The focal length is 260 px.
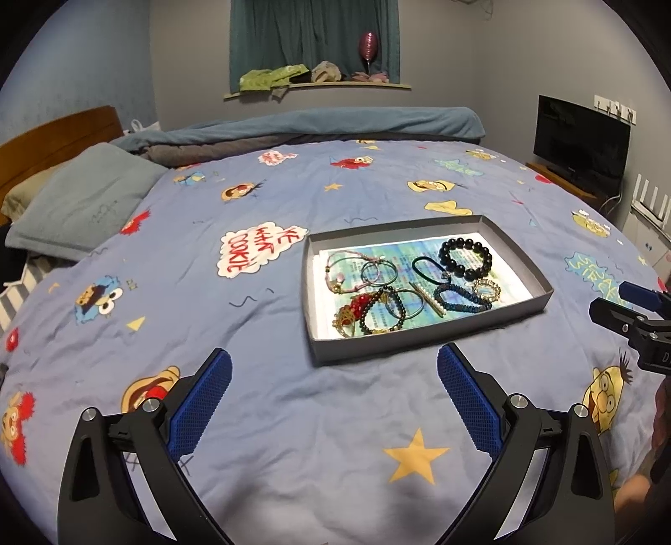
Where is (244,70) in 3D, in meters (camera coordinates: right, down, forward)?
(-0.783, -1.784, 1.594)

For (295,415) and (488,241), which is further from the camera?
(488,241)

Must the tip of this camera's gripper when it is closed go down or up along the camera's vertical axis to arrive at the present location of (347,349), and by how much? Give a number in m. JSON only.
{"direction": "down", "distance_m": 0.032}

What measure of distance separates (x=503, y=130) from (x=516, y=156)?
0.955 feet

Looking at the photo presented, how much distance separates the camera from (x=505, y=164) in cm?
76.2

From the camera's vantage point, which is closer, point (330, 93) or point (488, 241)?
point (488, 241)

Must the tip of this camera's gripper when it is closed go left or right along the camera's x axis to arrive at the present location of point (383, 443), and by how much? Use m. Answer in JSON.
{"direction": "right", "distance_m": 0.039}

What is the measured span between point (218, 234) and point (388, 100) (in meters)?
2.175

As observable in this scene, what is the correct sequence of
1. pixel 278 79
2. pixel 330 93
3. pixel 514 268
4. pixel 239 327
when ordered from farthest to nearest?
pixel 330 93 > pixel 278 79 > pixel 514 268 > pixel 239 327

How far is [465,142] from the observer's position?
1.042m

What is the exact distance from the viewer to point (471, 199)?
510mm

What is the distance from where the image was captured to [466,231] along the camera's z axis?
38.6 centimetres

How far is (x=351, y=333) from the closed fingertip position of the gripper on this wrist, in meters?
0.139

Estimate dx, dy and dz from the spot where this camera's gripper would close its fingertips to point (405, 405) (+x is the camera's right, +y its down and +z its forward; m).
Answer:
(0.062, 0.077, 0.071)

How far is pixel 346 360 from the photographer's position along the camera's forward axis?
9.43 inches

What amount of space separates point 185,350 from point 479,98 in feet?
8.960

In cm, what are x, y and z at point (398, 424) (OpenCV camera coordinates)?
(5.3, 12.4, 18.9)

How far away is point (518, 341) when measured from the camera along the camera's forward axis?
223 mm

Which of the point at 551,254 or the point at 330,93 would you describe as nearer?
the point at 551,254

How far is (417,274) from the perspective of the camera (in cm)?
32.9

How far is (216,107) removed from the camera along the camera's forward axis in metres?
1.662

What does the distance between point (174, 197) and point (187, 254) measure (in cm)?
35.7

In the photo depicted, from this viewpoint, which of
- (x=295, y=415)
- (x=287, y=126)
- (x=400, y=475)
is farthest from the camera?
(x=287, y=126)

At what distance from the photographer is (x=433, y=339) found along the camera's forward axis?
0.240 m

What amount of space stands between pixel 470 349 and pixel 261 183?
620mm

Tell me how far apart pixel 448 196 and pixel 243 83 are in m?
1.996

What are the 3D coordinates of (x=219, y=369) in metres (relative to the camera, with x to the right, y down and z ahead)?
(-0.048, 0.038, 0.095)
